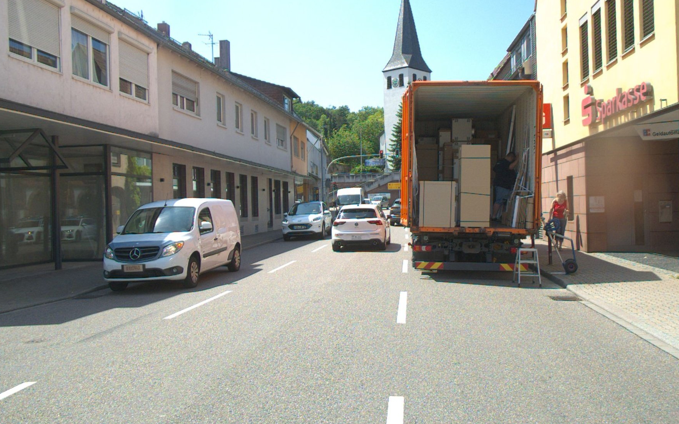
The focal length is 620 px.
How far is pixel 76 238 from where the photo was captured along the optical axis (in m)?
18.3

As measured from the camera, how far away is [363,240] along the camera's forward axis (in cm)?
1923

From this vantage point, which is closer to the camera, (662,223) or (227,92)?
(662,223)

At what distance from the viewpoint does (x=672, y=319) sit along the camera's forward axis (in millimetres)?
8214

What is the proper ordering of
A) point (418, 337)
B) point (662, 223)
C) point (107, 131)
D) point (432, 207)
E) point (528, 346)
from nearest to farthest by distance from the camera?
point (528, 346) < point (418, 337) < point (432, 207) < point (107, 131) < point (662, 223)

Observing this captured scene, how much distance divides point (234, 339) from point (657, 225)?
13907 mm

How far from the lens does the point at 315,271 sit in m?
14.4

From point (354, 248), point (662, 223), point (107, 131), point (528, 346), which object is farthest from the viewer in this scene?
point (354, 248)

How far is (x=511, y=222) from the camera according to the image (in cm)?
1339

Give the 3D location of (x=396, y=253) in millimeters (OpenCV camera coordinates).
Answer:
(1725, 1193, 18975)

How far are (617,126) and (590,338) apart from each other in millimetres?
8436

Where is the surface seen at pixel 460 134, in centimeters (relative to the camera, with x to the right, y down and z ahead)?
(334, -204, 1707)

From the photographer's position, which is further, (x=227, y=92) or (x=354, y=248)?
(x=227, y=92)

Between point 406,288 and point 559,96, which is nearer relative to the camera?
point 406,288

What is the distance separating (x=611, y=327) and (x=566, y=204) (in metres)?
10.7

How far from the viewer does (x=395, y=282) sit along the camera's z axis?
1229 centimetres

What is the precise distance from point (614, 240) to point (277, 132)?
24.0m

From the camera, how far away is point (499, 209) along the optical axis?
48.8 feet

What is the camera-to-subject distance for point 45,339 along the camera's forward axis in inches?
302

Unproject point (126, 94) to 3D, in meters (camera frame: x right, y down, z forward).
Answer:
(-6.44, -3.38, 18.86)

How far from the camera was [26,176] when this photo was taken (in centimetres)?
1750

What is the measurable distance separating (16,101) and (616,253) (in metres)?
14.9

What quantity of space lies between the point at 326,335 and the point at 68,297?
6.83 m
